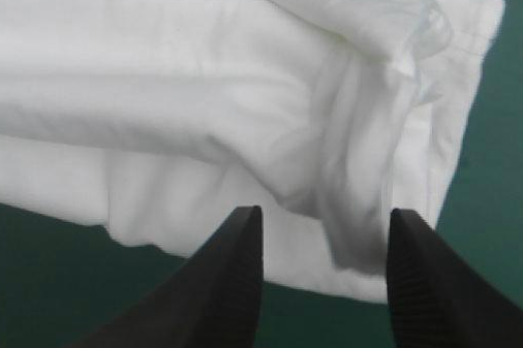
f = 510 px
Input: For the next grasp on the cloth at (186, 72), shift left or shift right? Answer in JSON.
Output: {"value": "left"}
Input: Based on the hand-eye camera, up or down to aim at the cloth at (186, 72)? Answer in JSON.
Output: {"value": "up"}
